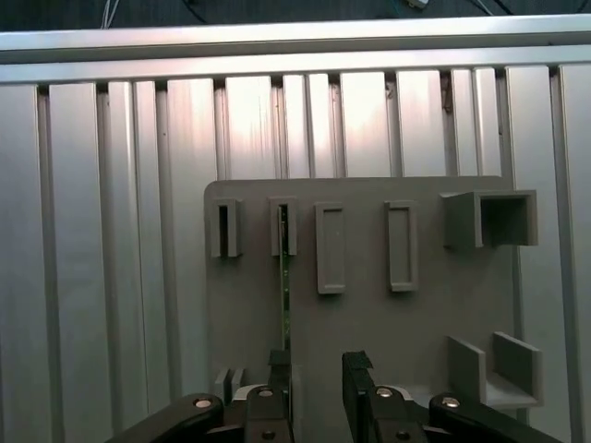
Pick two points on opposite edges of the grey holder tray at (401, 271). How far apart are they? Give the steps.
Physical span ≈ 20.5 cm
Edge pixels: (209, 313), (512, 304)
Span in pixels = √((512 - 209)² + (313 - 304)²) = 303 px
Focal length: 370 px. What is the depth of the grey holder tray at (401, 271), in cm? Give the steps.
Distance = focal length × physical span / span in pixels = 370 × 20.5 / 303 = 25.0 cm
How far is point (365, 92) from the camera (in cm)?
25.4
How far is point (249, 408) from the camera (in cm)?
10.4
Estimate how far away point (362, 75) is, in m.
0.26
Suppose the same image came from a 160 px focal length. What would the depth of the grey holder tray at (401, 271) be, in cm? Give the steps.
Distance = focal length × physical span / span in pixels = 160 × 20.5 / 303 = 10.8 cm
